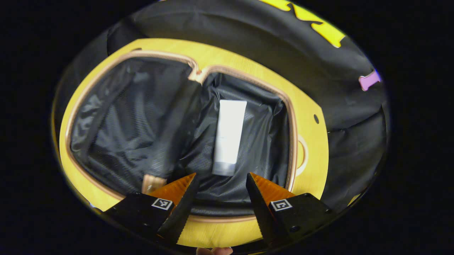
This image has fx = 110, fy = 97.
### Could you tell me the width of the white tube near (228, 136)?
0.048 meters

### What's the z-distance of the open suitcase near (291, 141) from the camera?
0.215 meters

